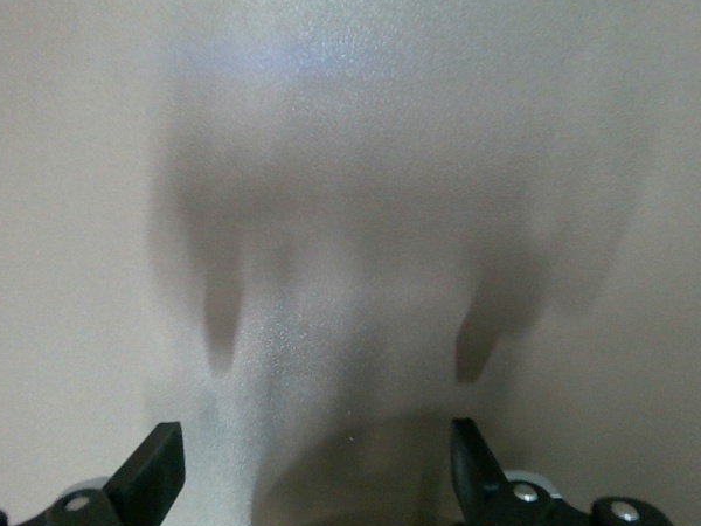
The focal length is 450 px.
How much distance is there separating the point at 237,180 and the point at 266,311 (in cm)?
4.7

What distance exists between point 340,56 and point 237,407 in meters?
0.131

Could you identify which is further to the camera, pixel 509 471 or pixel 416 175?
pixel 509 471

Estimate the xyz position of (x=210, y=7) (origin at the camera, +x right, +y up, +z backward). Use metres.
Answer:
(-0.041, 0.075, -0.131)

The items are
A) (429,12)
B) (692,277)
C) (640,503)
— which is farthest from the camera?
(692,277)

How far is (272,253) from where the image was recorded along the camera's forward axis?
0.154 metres

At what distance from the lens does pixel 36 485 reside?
19.0 centimetres

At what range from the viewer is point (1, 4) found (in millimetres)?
132

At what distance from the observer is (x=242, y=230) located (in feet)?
0.499

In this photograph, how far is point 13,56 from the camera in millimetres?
137

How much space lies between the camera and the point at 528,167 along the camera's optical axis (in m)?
0.142

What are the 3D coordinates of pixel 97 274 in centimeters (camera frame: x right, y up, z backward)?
(-9.0, -0.4, -15.9)

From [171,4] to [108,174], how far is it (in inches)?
2.23

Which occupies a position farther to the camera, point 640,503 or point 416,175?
point 416,175

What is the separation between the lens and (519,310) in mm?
158

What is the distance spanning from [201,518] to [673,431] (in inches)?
7.62

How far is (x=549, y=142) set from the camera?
5.49 inches

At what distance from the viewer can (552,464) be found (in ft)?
0.582

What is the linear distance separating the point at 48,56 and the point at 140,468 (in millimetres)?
124

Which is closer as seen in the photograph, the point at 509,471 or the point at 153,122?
the point at 153,122

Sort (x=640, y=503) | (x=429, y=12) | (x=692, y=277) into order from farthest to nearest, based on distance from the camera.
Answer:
(x=692, y=277) > (x=429, y=12) > (x=640, y=503)

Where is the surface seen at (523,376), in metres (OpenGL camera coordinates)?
(0.064, -0.042, -0.166)

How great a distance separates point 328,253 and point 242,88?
59 millimetres
